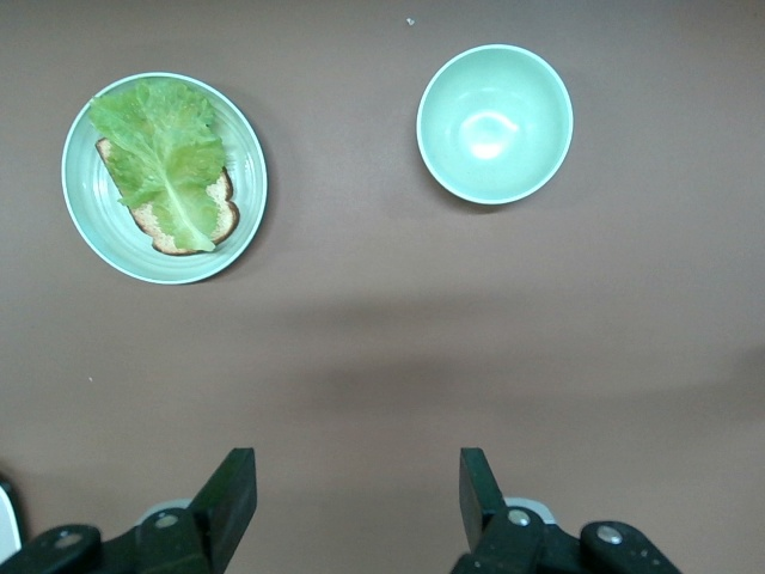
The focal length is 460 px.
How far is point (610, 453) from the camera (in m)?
0.494
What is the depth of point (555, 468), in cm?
49.8
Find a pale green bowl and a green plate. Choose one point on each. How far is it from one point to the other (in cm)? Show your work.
Pale green bowl: pixel (495, 124), depth ≈ 43.9 cm
Green plate: pixel (252, 179), depth ≈ 45.7 cm
Offset in the image plane ≈ 24.1 cm
Depth offset = 45.7 - 43.9 = 1.8 cm
Distance = √(offset in the image plane² + depth offset²) = √(24.1² + 1.8²) = 24.2 cm
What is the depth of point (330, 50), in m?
0.446
